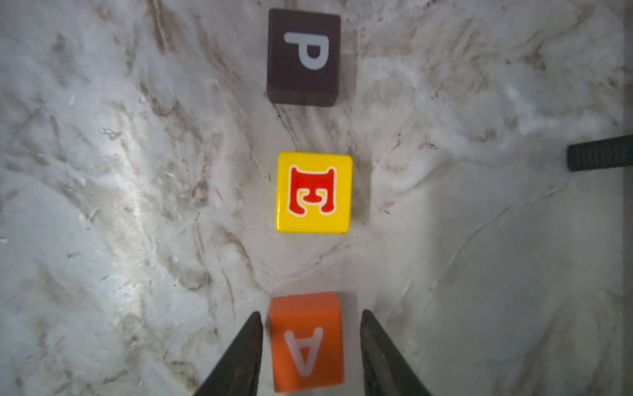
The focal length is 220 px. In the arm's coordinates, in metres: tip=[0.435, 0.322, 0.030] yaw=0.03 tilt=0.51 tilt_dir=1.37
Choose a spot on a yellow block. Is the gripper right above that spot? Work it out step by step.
Yellow block: at (313, 176)
Going straight down, the gripper lands at: (312, 323)
Gap right in the picture ≈ -0.002 m
Gap up in the picture ≈ 0.057 m
Picture right, in the arm's axes = (cos(yaw), sin(yaw)) = (cos(0.03), sin(0.03)) = (1.000, 0.030)
Picture up, in the arm's axes = (-sin(yaw), cos(yaw)) = (-0.030, 1.000)
Move = gap right × picture right + gap up × picture up = -0.002 × (1.000, 0.030) + 0.057 × (-0.030, 1.000) = (-0.004, 0.057) m
Goal = tip + move = (0.435, 0.322) + (-0.004, 0.057) = (0.431, 0.379) m
Distance to move = √((-0.004)² + 0.057²) = 0.057 m
Lined up (within 0.02 m)? 0.057 ≥ 0.02, so no
